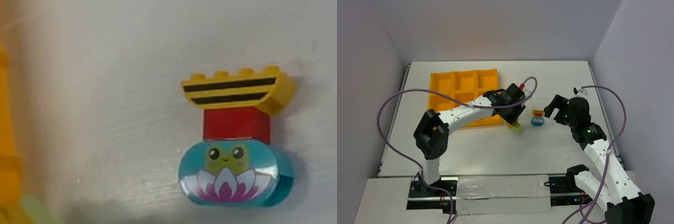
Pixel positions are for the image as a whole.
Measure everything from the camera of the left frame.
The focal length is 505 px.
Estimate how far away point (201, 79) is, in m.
0.302
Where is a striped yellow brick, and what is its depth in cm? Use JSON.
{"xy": [236, 89], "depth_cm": 29.2}
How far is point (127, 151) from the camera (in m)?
0.360
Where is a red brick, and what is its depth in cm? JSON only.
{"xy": [236, 126], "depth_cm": 29.1}
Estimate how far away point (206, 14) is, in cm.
33.8
